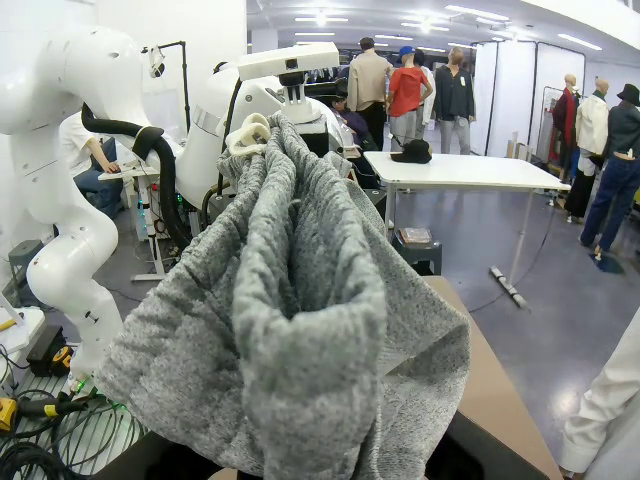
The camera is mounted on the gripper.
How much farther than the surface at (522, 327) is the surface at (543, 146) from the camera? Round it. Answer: Close to 2.0 m.
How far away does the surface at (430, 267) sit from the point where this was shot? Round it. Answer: That's 2.2 m.
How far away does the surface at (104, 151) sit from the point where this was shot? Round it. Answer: Close to 2.2 m.
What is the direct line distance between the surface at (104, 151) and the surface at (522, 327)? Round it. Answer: roughly 3.0 m
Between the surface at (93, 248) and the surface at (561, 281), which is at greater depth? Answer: The farther one is the surface at (561, 281).
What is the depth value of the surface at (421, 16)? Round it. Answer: Estimated at 4.9 m.
